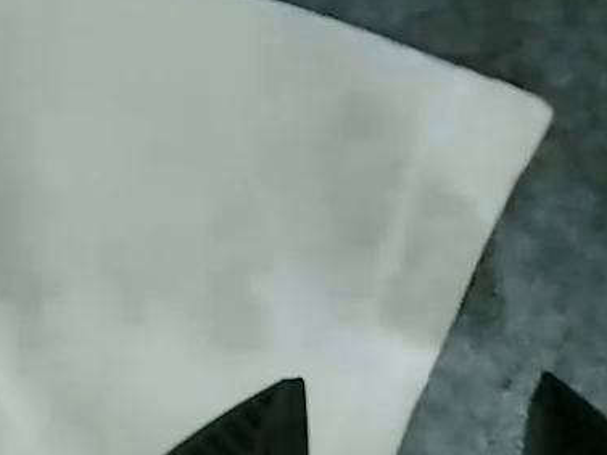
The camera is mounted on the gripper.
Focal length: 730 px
Is the gap between the camera and the spot at [271, 446] smaller than 6.1 centimeters? True or false?
False
Compute the depth difference, the spot at [390, 436] minus the spot at [245, 431]. In cm, please.
Around 3.1 centimeters
Please tell me the depth of the spot at [271, 418] as seen from the camera. In cm, please.
Around 11.6 centimeters
Using depth, how far is the spot at [271, 418] from the spot at [271, 446], in cm?
Around 0.4 centimeters
